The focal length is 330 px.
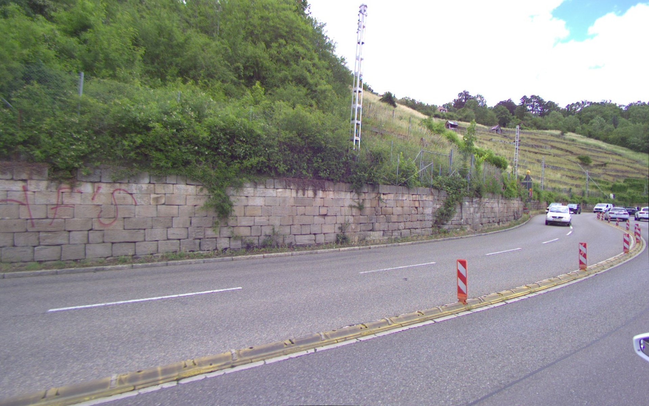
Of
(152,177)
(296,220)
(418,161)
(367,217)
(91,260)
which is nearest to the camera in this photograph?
(91,260)

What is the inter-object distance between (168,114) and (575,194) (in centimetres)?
8288

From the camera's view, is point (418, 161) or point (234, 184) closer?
point (234, 184)

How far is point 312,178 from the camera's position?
454 inches

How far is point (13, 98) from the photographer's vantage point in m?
7.42

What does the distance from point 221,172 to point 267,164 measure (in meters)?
1.79

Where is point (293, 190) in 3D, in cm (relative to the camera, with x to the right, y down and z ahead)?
(-113, -47, 1114)

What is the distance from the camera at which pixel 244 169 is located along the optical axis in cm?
1035

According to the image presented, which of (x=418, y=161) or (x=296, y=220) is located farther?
(x=418, y=161)

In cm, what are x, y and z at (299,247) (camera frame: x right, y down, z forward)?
(-88, 131, 1075)

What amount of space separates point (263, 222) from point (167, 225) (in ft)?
9.08

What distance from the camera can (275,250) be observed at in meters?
10.3

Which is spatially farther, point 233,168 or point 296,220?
point 296,220

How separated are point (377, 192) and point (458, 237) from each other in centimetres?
522

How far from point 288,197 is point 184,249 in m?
3.54

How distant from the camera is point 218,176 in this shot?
967cm

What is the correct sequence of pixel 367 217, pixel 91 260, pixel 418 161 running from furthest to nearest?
1. pixel 418 161
2. pixel 367 217
3. pixel 91 260

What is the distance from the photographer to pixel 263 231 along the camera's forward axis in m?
10.6

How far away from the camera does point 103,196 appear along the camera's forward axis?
828 cm

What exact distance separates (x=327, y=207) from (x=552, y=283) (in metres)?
7.10

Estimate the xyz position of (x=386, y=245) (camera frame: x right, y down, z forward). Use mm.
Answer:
(2210, 1438, 12414)

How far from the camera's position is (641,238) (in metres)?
15.8

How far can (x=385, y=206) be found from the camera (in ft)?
45.1
